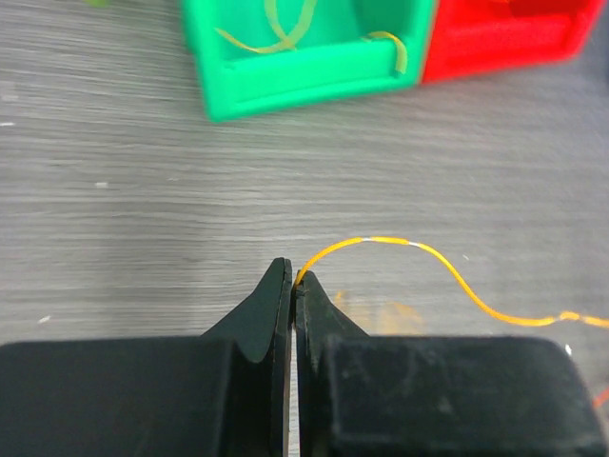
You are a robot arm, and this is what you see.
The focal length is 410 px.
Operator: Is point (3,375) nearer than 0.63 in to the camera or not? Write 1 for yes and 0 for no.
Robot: 0
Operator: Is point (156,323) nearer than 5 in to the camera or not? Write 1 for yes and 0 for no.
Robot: 0
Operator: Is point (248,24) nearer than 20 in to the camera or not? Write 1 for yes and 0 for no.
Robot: 1
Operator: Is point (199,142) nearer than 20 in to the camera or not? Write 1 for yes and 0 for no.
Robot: 1
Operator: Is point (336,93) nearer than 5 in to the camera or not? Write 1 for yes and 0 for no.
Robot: 0
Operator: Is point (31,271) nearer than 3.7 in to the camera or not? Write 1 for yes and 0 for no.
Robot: 0
